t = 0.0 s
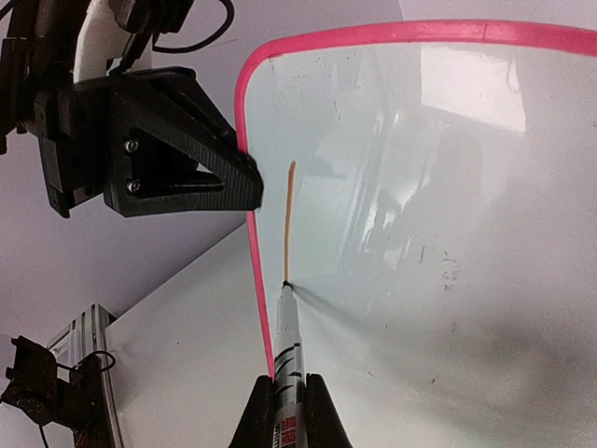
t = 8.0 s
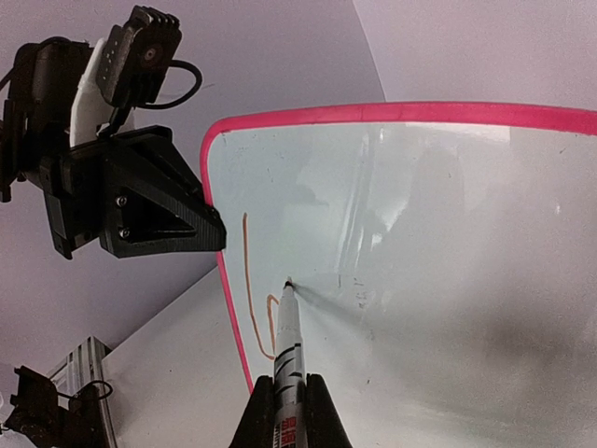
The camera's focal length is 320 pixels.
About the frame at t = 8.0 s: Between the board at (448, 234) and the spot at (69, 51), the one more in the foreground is the board at (448, 234).
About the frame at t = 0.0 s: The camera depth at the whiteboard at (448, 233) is 8.0 centimeters.
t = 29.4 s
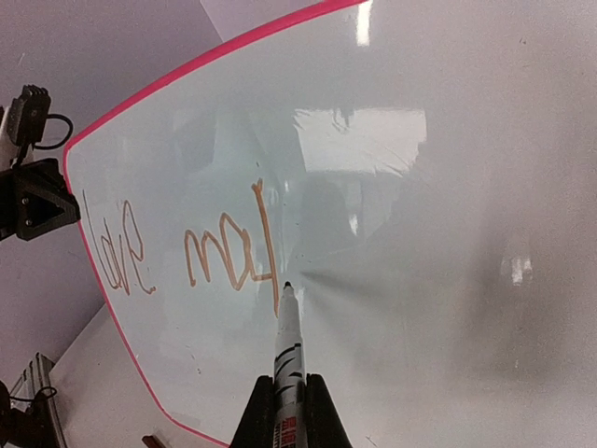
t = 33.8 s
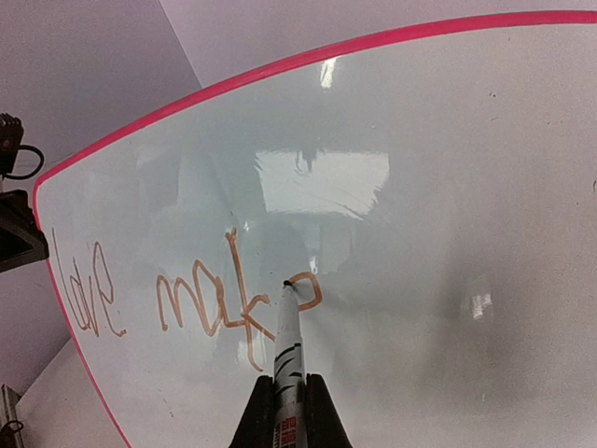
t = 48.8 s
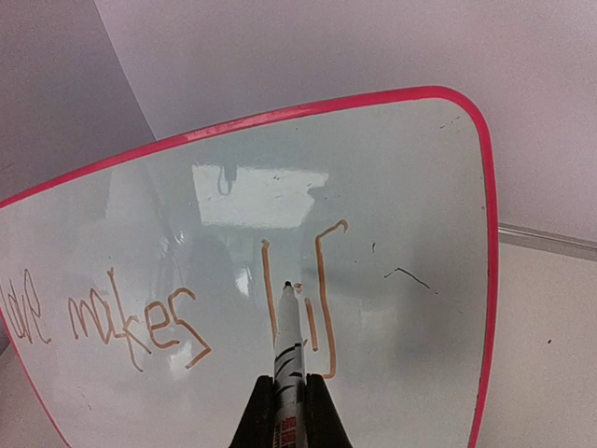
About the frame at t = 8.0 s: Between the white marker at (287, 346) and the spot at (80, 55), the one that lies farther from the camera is the spot at (80, 55).
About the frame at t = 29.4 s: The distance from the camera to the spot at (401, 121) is 11.3 centimeters.
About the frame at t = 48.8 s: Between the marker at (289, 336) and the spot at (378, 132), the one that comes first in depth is the marker at (289, 336).
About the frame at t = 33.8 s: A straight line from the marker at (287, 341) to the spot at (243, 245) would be 5.7 centimeters long.
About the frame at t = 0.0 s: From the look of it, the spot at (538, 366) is 6.9 centimeters from the camera.
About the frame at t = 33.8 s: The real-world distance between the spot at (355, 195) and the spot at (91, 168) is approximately 16.3 centimeters.
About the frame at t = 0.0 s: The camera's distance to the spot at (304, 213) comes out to 11.8 centimeters.
